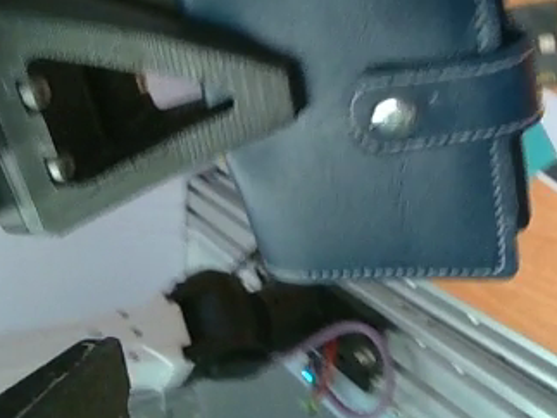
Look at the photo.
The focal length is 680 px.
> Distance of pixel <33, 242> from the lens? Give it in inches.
~32.6 in
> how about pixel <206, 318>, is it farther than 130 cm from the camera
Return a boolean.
false
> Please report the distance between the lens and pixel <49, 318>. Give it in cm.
~86.7 cm
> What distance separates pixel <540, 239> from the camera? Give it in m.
~0.421 m
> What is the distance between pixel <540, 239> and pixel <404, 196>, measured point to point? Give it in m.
~0.284 m
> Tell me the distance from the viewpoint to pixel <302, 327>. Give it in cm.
~61.3 cm
